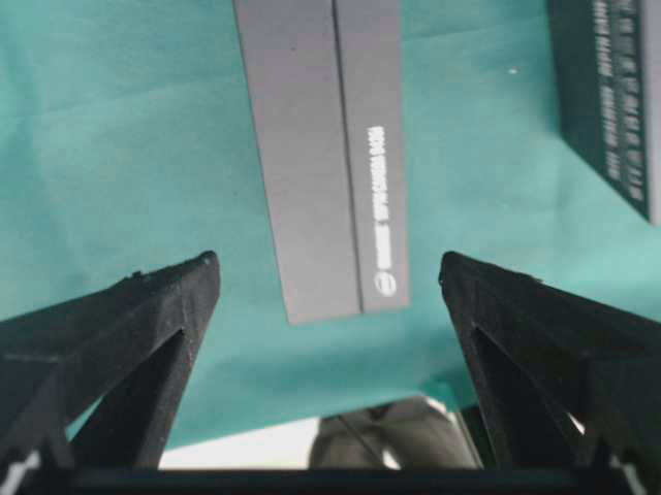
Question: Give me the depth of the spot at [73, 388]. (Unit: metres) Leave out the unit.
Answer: 0.096

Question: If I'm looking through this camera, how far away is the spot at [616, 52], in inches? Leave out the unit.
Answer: 10.0

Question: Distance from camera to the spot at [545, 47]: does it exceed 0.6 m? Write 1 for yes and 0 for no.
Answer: 0

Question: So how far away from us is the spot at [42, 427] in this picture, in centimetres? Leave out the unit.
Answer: 9.0

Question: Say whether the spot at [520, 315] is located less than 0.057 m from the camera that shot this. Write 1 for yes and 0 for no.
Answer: 0

